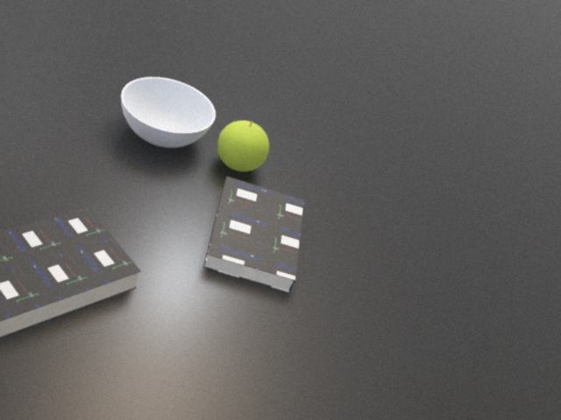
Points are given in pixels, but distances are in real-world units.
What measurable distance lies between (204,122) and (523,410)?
635mm

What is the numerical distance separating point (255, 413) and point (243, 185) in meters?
0.386

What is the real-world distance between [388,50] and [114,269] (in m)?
1.000

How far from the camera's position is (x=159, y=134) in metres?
1.173

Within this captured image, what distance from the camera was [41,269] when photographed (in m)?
0.927

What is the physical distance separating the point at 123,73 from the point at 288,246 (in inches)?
18.51

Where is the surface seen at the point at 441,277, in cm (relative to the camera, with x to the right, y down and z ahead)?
(24.3, 10.3, 119.8)

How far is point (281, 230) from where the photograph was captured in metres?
1.126

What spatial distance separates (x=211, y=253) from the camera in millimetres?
1046

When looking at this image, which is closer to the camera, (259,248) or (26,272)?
(26,272)

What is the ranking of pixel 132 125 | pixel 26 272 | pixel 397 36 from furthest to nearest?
pixel 397 36
pixel 132 125
pixel 26 272

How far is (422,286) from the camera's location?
116.8 cm

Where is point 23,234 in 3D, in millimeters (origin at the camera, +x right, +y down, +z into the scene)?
(-312, 29, 961)

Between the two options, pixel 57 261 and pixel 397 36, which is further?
pixel 397 36

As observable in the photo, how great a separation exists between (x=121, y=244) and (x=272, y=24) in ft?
2.587

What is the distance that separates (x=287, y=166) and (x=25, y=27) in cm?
51.9

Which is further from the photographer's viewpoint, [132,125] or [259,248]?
[132,125]

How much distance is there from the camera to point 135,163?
1.181 meters

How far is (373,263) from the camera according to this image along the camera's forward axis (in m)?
1.174

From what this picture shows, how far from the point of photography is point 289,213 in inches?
45.70

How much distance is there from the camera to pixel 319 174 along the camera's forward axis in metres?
1.306

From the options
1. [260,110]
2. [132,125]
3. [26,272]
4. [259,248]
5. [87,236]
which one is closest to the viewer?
[26,272]

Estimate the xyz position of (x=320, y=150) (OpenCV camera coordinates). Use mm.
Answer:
(68, -101, 1361)
